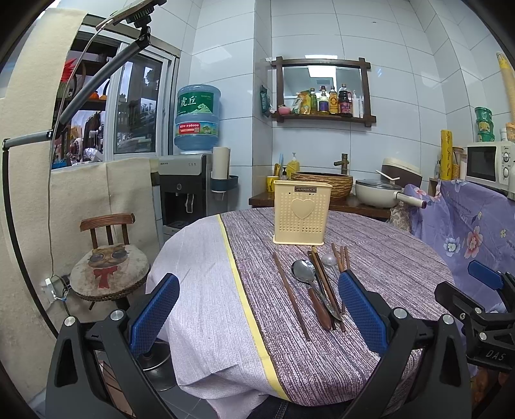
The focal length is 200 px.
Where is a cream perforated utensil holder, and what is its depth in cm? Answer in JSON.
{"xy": [301, 204], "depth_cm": 46.0}
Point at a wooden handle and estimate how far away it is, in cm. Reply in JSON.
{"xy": [324, 319], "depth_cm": 22.9}
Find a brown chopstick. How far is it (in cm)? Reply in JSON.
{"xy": [274, 255], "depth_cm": 43.2}
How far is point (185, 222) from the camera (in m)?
1.07
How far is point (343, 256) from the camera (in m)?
0.42
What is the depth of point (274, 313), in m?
0.26
